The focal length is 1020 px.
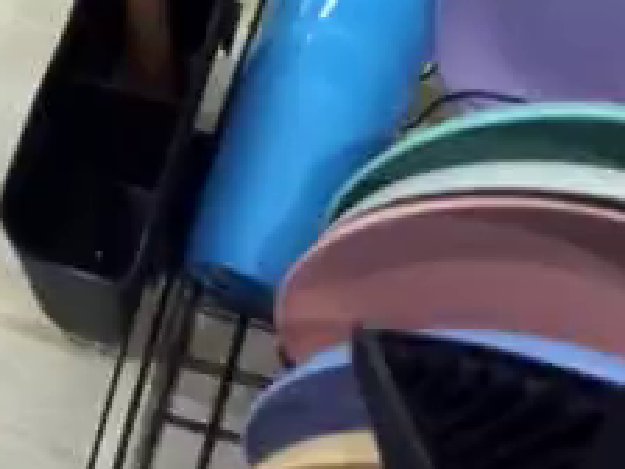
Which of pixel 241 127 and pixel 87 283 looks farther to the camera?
pixel 241 127

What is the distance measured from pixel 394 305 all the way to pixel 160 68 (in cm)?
13.5

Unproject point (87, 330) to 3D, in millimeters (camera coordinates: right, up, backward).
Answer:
(-94, -41, -419)

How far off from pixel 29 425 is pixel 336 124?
0.611 ft

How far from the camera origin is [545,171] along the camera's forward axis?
332 mm

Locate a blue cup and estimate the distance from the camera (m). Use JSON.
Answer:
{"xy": [322, 90], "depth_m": 0.420}

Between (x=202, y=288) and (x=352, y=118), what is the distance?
0.10 meters

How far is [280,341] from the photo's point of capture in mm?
426

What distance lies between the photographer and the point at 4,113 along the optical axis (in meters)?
0.49

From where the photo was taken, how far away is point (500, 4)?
0.46 metres

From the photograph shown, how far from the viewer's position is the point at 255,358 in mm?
467

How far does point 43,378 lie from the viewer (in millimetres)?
446

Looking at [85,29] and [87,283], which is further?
[85,29]

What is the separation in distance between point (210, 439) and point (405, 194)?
161 mm

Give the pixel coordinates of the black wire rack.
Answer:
(152, 428)

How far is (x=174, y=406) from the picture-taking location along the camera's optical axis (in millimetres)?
452

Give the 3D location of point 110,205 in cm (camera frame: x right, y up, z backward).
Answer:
(-9.3, 1.4, -46.1)

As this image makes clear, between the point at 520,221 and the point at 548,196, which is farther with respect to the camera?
the point at 520,221

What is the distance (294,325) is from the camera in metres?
0.42
